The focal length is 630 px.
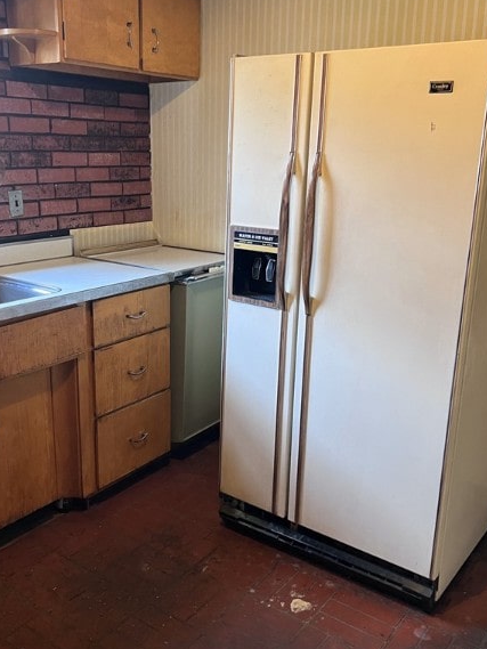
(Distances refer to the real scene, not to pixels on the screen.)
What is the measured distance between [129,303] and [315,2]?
1.54 metres

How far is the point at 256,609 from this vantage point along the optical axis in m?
2.06

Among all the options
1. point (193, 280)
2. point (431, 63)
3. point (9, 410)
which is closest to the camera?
point (431, 63)

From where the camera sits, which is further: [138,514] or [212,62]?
[212,62]

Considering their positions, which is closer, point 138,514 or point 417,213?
point 417,213

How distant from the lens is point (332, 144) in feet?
6.41

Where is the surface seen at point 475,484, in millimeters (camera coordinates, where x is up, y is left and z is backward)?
(-558, -809, -2223)

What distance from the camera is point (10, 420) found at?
88.1 inches

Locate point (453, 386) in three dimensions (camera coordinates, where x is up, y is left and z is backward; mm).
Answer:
(-183, -623, -1884)

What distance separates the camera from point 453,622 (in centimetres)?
204

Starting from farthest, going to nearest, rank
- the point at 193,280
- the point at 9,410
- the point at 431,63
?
the point at 193,280, the point at 9,410, the point at 431,63

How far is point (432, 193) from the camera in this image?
1.80m

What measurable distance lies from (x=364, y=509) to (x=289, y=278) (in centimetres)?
82

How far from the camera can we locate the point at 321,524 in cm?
226

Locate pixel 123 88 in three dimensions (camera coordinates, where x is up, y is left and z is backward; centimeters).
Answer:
(119, 61, -314)

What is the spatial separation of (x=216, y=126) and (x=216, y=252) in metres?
0.63

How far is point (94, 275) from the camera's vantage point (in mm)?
2585

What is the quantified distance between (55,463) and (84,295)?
0.69 metres

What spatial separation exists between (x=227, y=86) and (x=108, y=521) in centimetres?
208

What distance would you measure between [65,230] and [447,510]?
206 cm

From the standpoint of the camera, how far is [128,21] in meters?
2.67

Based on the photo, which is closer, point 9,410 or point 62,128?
point 9,410

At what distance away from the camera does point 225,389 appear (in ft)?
7.85
